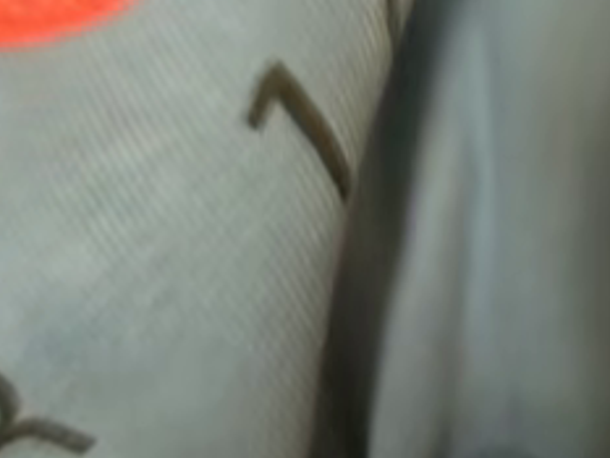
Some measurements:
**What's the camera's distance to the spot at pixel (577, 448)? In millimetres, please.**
104 millimetres

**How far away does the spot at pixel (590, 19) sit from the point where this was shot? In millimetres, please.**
108 millimetres

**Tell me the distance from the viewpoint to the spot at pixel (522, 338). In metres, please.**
0.106 metres

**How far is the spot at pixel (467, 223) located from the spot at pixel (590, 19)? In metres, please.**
0.031 metres

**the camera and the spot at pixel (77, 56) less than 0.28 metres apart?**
Yep

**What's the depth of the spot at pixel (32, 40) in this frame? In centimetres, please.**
11.5 centimetres

